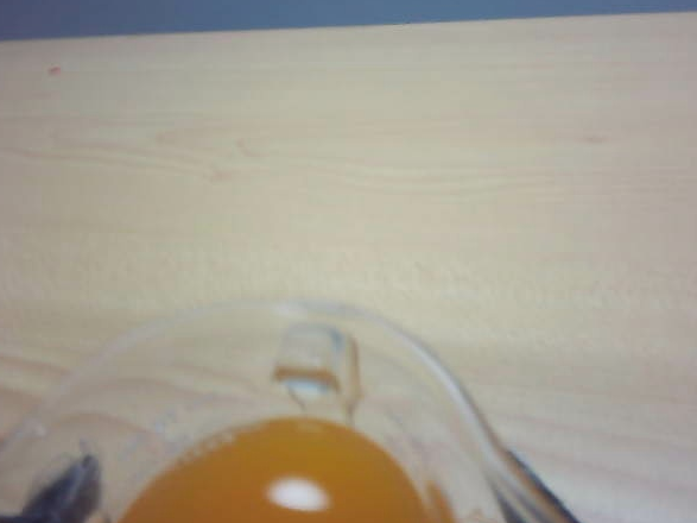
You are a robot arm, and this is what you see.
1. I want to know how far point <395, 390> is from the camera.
14.8 cm
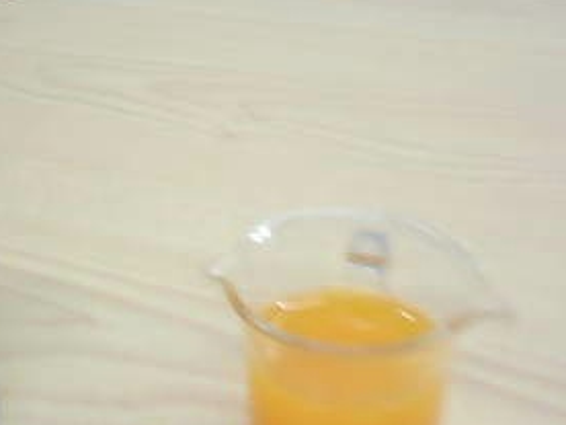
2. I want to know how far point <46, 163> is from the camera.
40.0 cm
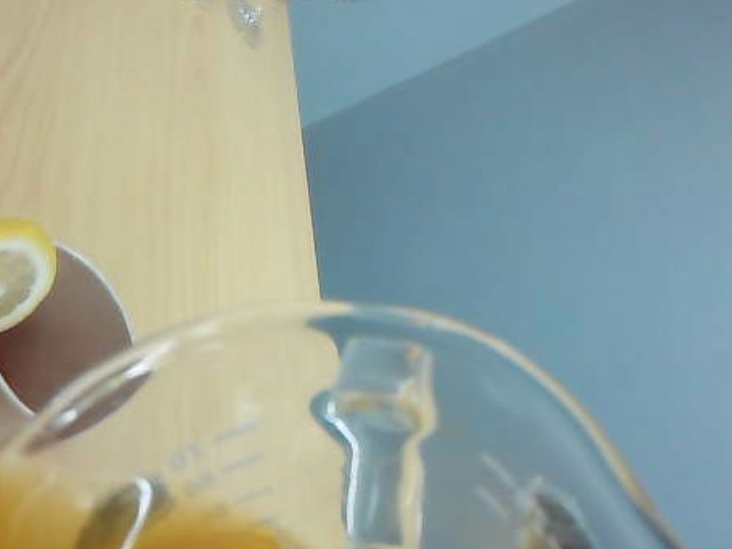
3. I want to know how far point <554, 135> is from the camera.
186.3 cm
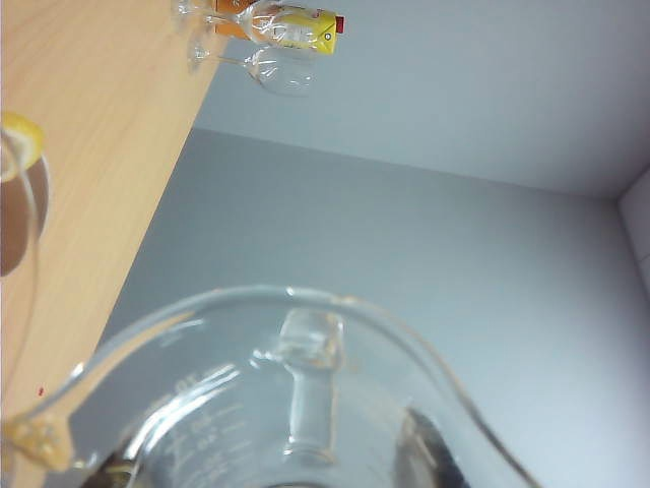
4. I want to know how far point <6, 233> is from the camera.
26.4 cm
